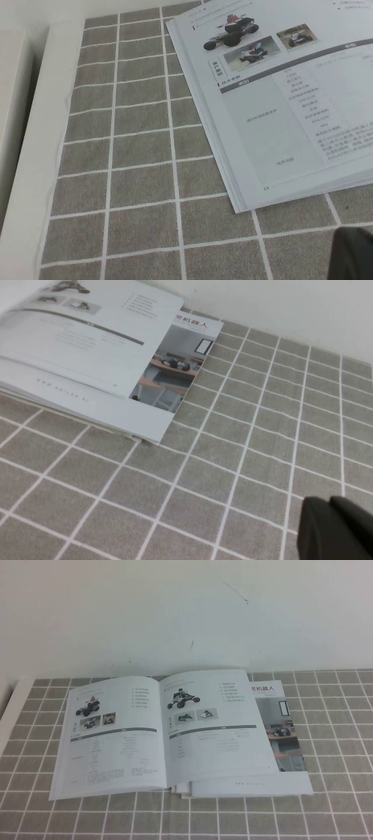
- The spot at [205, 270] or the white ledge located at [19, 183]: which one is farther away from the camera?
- the white ledge located at [19, 183]
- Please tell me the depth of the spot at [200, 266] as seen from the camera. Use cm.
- about 29 centimeters
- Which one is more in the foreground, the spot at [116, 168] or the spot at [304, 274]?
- the spot at [304, 274]
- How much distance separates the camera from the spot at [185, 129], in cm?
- about 40 centimeters
